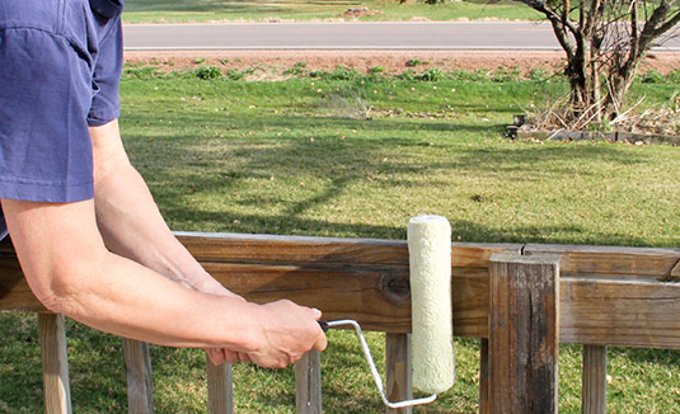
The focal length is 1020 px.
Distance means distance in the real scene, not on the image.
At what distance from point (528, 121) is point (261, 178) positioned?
13.5 feet

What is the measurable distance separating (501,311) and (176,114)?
10.8 metres

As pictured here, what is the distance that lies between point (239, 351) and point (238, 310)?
0.07 meters

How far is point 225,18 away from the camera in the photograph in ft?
90.8

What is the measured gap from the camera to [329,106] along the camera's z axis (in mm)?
13559

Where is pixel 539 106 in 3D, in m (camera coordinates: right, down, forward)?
(2.21, -1.12, 11.32)

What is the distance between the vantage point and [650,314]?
165 cm

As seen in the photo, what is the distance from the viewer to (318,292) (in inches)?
70.3

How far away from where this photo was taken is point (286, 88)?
15.0 meters

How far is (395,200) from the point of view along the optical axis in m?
7.36

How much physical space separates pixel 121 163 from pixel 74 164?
0.52 m

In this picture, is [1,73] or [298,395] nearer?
[1,73]

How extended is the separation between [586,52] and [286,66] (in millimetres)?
7066

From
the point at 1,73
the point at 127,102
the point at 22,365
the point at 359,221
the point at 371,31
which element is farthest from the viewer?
the point at 371,31

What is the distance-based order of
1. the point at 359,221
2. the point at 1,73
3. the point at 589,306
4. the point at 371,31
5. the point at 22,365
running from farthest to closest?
the point at 371,31 → the point at 359,221 → the point at 22,365 → the point at 589,306 → the point at 1,73

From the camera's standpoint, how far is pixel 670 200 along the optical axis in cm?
740

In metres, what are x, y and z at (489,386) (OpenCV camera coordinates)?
(0.25, 0.30, 1.72)

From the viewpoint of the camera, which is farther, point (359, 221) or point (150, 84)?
point (150, 84)

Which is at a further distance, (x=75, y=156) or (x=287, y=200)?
(x=287, y=200)

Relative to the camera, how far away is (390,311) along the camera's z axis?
1.76m

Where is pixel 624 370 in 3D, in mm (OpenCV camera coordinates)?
(1248, 716, 4469)

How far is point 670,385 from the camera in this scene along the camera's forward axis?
14.2ft

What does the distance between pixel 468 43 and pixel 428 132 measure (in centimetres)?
944
